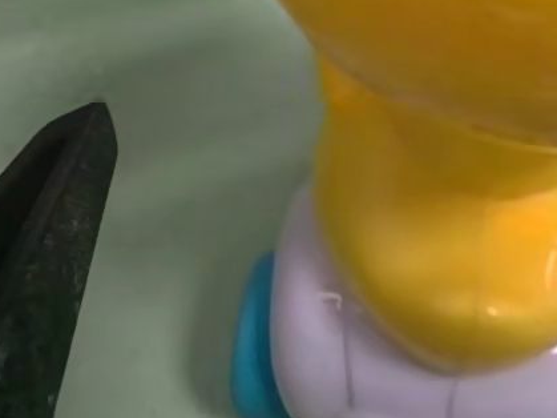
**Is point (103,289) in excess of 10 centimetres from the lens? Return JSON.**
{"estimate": true}

